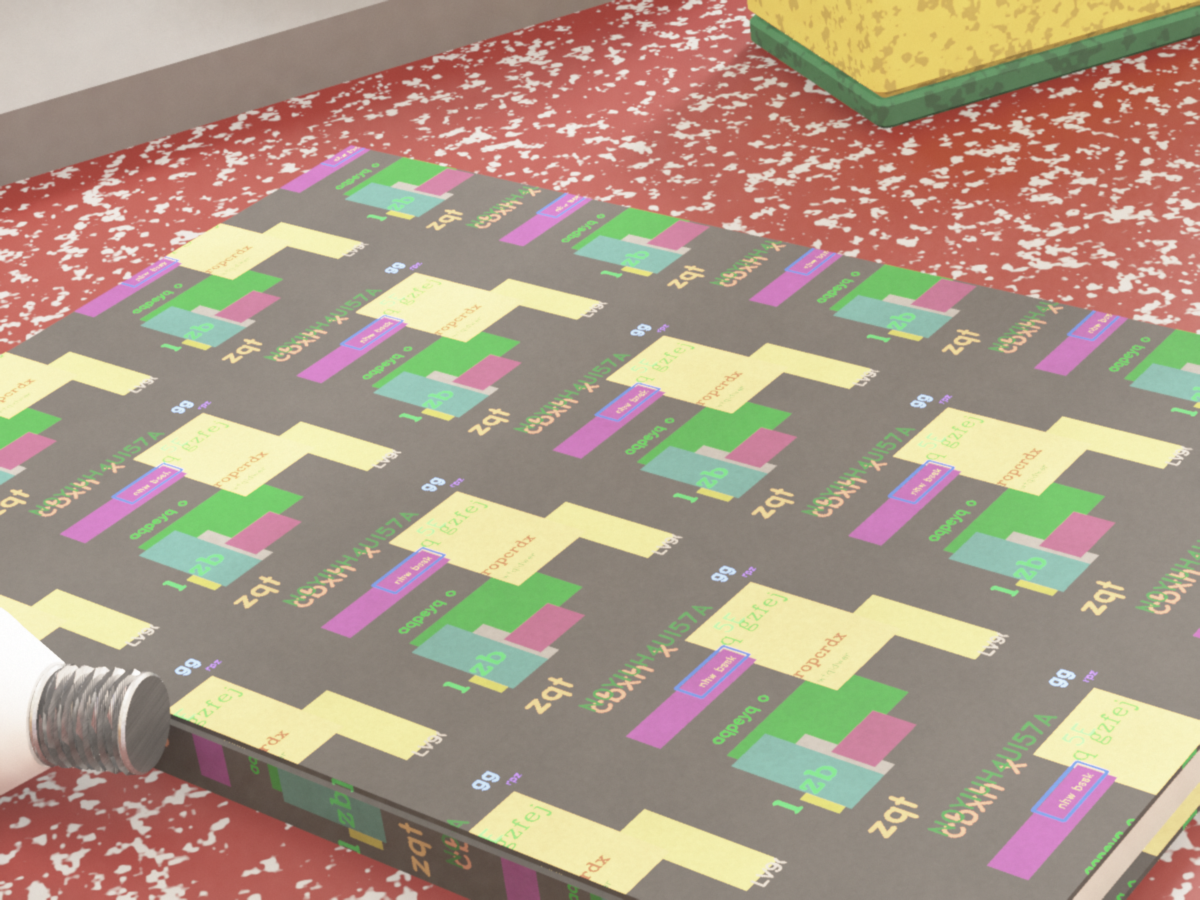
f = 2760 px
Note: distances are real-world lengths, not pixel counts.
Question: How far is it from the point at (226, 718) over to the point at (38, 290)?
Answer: approx. 167mm

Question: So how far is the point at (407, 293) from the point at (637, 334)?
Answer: approx. 45mm

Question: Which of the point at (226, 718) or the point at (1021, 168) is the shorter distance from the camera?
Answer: the point at (226, 718)

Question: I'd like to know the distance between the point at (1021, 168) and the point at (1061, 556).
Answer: approx. 147mm

